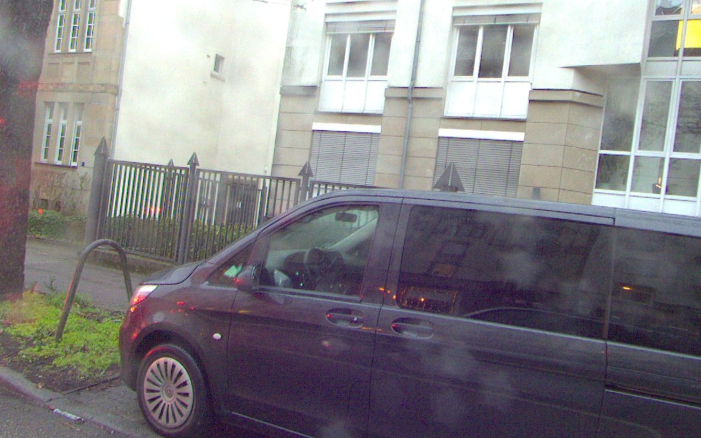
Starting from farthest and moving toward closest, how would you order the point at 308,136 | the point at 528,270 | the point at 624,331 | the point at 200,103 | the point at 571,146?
1. the point at 200,103
2. the point at 308,136
3. the point at 571,146
4. the point at 528,270
5. the point at 624,331

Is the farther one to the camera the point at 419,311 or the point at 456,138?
the point at 456,138

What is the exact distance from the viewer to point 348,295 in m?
3.39

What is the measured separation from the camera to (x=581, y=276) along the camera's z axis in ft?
9.44

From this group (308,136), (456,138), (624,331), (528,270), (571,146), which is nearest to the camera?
(624,331)

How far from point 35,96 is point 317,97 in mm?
10293

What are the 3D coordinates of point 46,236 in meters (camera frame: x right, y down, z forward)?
(-8.76, 0.48, 17.09)

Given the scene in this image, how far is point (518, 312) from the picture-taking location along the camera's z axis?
2.95 meters

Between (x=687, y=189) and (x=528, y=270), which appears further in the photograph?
(x=687, y=189)

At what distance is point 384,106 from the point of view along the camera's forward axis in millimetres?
15804

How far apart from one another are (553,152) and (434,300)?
11303mm

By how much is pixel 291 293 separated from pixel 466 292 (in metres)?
1.15

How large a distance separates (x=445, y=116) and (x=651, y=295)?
12542mm

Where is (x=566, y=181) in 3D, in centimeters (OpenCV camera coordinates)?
(496, -83, 1336)

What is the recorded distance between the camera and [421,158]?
14.9 m

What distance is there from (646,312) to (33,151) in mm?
6666

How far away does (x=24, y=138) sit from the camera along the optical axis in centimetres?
668

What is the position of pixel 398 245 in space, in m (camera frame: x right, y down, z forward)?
(0.28, 0.15, 3.41)

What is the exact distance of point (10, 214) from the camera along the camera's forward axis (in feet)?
21.6

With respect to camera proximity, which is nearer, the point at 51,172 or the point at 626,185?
the point at 626,185

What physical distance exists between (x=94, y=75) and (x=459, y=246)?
68.6ft

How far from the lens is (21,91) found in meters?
6.62

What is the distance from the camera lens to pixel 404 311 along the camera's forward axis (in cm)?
331
